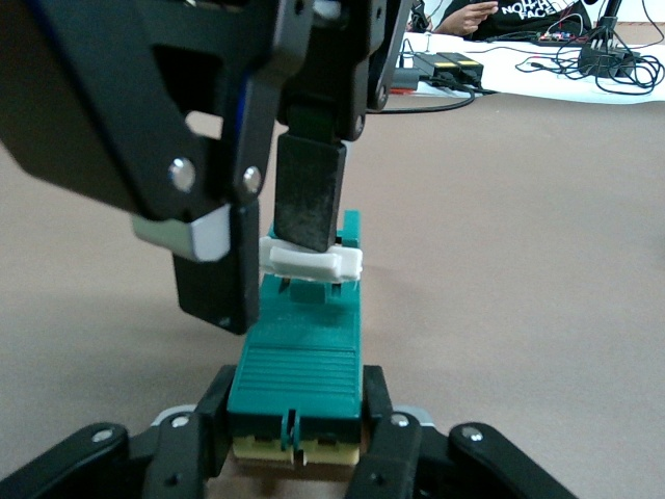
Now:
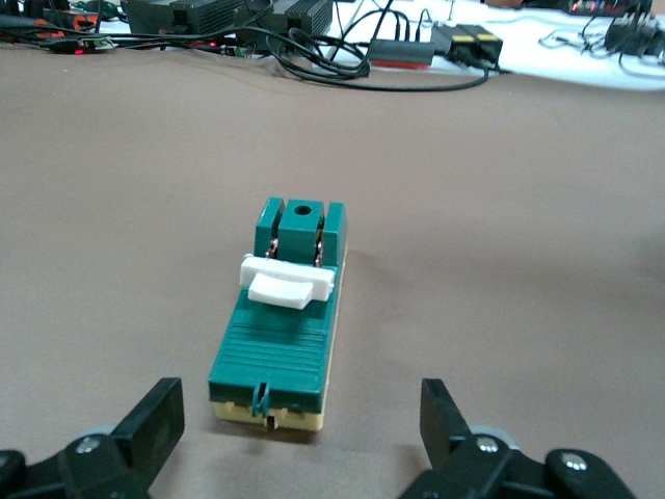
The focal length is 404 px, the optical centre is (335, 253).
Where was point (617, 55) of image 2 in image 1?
[592, 76]
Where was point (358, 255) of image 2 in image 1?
[374, 269]
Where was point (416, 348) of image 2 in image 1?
[449, 364]
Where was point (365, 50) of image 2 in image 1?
hidden
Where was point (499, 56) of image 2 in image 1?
[481, 79]
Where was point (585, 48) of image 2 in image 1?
[560, 71]
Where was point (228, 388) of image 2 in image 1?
[251, 419]
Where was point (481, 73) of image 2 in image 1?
[467, 94]
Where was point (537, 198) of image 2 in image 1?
[546, 205]
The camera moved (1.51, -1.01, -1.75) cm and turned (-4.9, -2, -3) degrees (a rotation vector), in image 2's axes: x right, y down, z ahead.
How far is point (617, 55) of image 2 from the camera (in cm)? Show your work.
In image 1: (592, 76)
Lens distortion: small
Without the rotation = (592, 76) rotated by (4.9, 2, 3) degrees = (634, 43)
Shift in x = 634 − 617 = 17 px
Pixels from centre = 634 − 335 = 299 px
Depth = (focal length × move right − pixels from centre × move ahead) / shift = (404 × 1.51 − 299 × (-1.75)) / 17 = (610.04 − (-523.25)) / 17 = 1133.29 / 17 = 66.7 cm
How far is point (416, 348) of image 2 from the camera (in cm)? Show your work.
In image 1: (449, 364)
Lens distortion: small
Without the rotation = (449, 364) rotated by (4.9, 2, 3) degrees = (457, 335)
Shift in x = 457 − 416 = 41 px
Pixels from centre = 457 − 335 = 122 px
Depth = (focal length × move right − pixels from centre × move ahead) / shift = (404 × 1.51 − 122 × (-1.75)) / 41 = (610.04 − (-213.5)) / 41 = 823.54 / 41 = 20.1 cm
